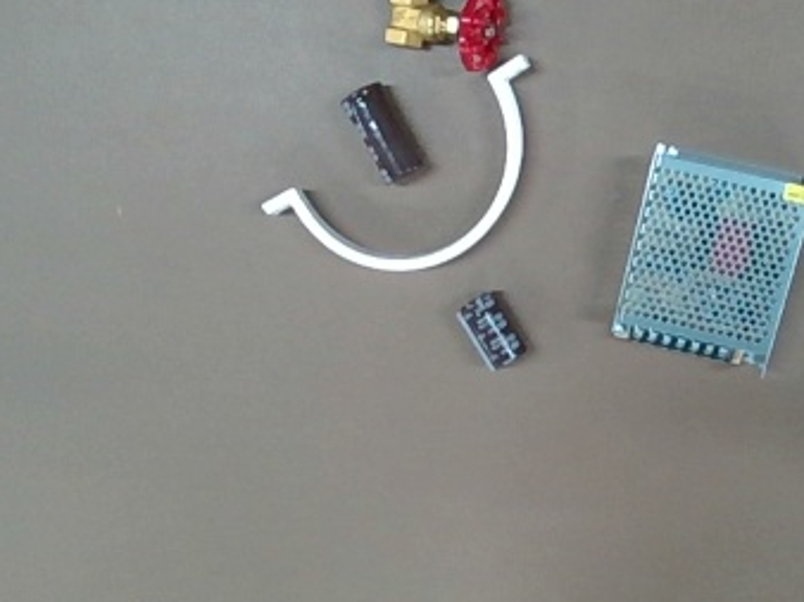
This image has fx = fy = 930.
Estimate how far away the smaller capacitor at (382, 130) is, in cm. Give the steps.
True size: about 6.4 cm
Opposite edges: (359, 88), (409, 177)
Size in the image = sqrt((409 - 359)^2 + (177 - 88)^2) = 102 px
Depth = focal length * true size / size in the image = 930 * 6.4 / 102 = 58.4 cm
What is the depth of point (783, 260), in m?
0.572
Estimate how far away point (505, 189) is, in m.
0.594
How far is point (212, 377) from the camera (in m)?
0.660
